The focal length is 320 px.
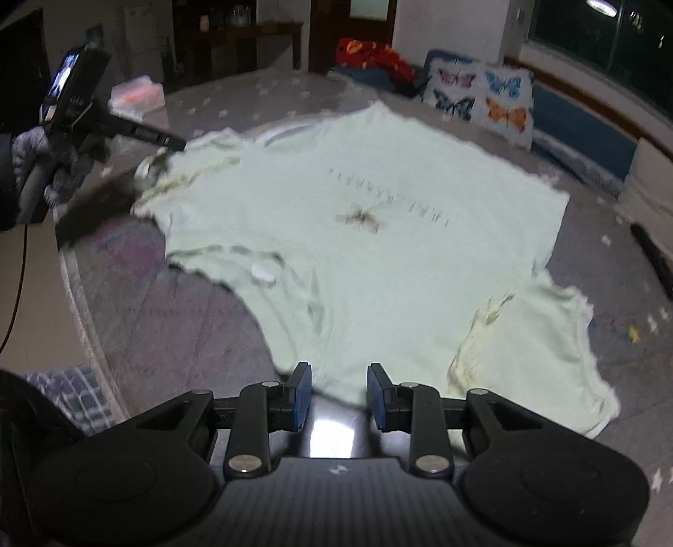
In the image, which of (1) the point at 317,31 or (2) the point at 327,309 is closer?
(2) the point at 327,309

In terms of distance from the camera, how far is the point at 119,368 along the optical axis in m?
0.180

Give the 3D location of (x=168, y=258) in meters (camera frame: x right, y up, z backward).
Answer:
(-0.147, 0.015, -0.252)

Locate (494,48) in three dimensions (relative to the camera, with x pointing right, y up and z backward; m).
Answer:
(0.977, 1.432, -1.450)

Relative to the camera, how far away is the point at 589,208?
390 mm

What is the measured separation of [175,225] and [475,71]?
70.17 inches

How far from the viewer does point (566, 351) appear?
0.195m

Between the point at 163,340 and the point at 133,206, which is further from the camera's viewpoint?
the point at 133,206

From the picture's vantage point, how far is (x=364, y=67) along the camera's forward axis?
143.4 cm

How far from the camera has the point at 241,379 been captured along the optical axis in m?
0.186

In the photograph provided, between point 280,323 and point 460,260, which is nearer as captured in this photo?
point 280,323

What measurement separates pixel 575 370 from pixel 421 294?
14.0cm

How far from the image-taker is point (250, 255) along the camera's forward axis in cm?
25.3

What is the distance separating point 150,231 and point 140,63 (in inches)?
194.53

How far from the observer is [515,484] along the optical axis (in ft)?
0.140

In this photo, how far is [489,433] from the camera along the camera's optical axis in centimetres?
6.1

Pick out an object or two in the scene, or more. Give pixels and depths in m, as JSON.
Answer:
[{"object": "pale T-shirt", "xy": [381, 237], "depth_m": 0.281}]

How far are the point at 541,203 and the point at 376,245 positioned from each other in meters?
0.263
